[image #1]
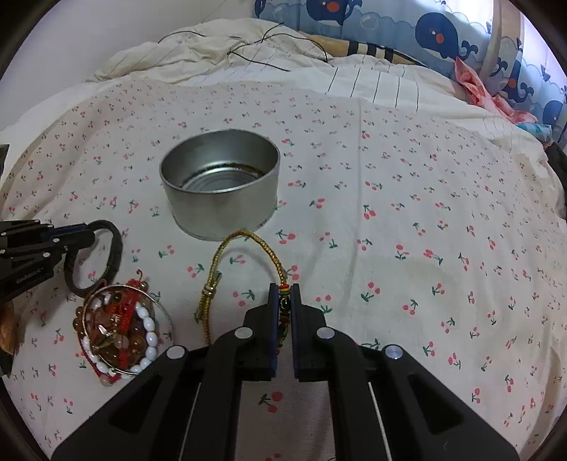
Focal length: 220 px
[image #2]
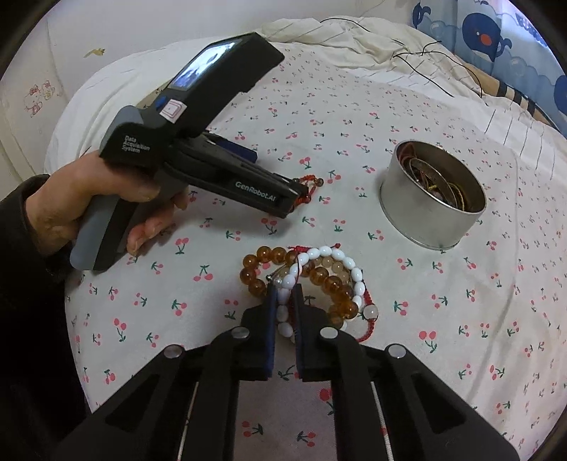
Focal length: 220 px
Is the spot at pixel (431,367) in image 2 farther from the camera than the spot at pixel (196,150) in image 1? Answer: Nope
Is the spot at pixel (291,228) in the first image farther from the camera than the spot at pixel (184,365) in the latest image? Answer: Yep
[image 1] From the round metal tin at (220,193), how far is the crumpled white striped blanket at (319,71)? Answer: ~0.514 metres
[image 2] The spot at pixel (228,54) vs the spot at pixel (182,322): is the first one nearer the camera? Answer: Yep
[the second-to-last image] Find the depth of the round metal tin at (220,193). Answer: ~0.132 metres
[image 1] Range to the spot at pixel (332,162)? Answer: ~0.226 metres
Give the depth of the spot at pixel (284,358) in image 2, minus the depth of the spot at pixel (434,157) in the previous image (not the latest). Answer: -0.127 metres
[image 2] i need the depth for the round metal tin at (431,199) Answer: ~0.128 metres
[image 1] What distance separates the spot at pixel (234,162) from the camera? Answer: ~0.206 metres
